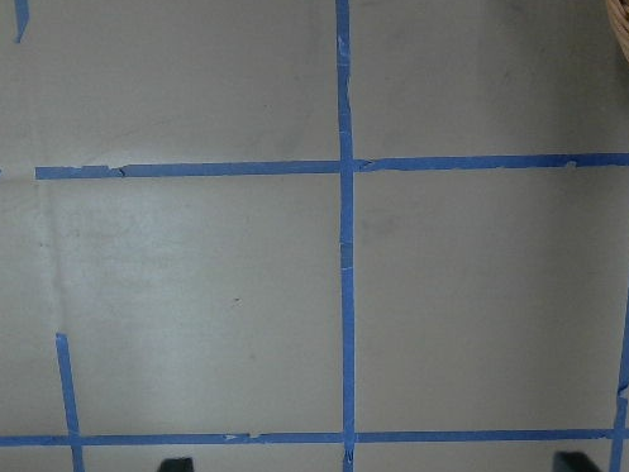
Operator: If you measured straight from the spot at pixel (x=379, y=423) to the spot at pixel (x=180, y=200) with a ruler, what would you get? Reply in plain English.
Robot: The distance is about 255 mm.
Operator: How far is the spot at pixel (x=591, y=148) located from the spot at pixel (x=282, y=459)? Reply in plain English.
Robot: That's roughly 368 mm.
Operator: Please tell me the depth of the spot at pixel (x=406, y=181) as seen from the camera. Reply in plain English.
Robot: Its depth is about 466 mm.
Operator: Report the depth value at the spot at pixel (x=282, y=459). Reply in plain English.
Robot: Around 520 mm.
